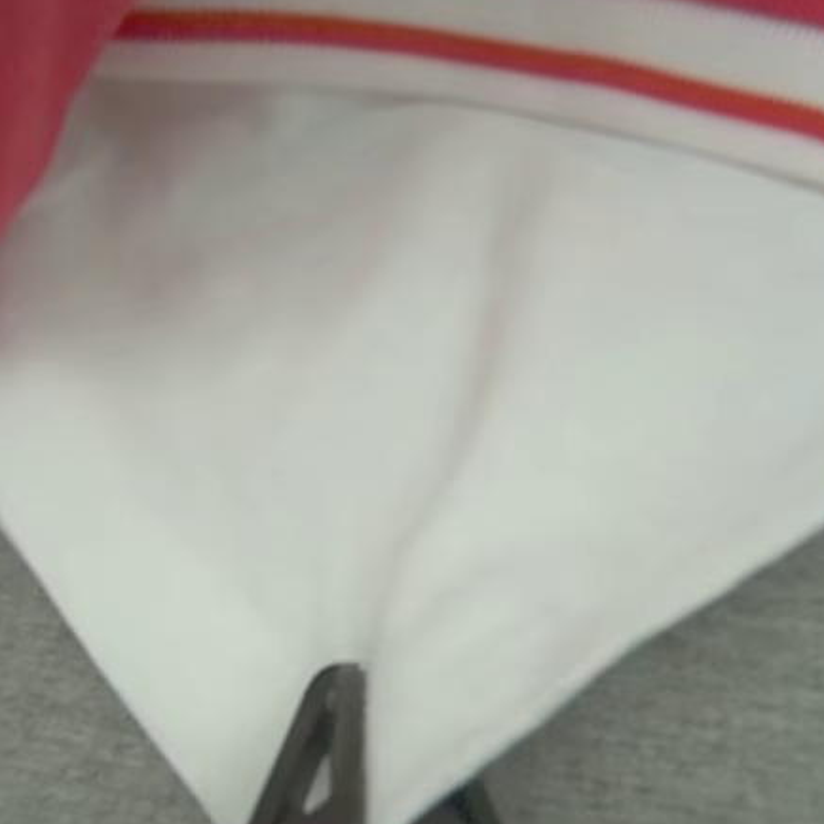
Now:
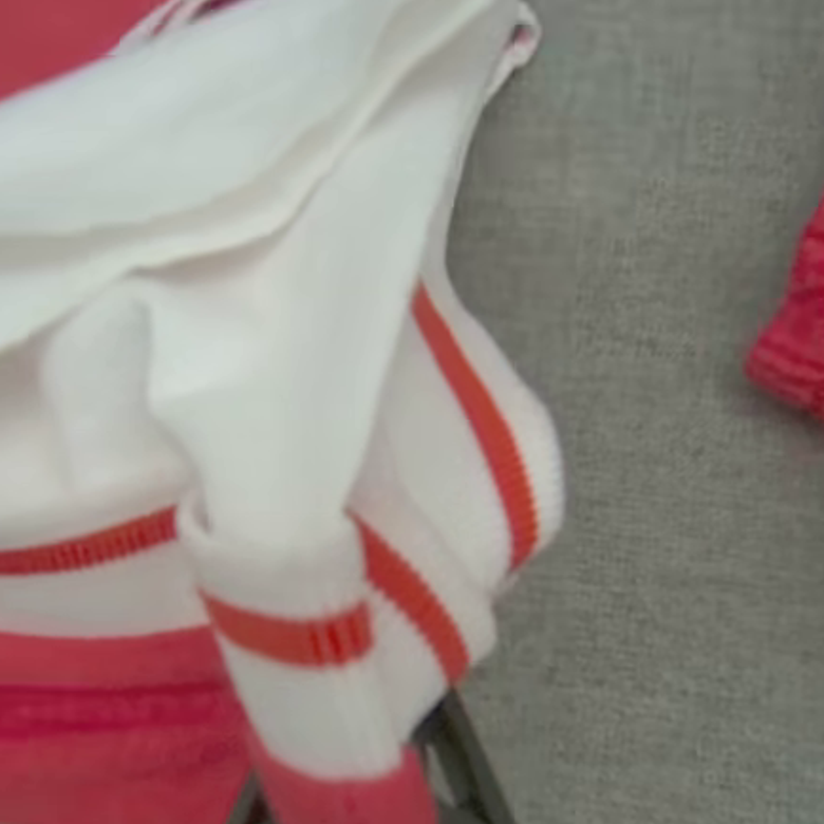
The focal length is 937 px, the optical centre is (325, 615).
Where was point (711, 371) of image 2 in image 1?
out of view
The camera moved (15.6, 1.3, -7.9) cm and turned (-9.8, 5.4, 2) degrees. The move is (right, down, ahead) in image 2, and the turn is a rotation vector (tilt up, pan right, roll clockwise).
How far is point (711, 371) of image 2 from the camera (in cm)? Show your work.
Same point in image 1: out of view, so can't triangulate
Depth ≈ 15.9 cm
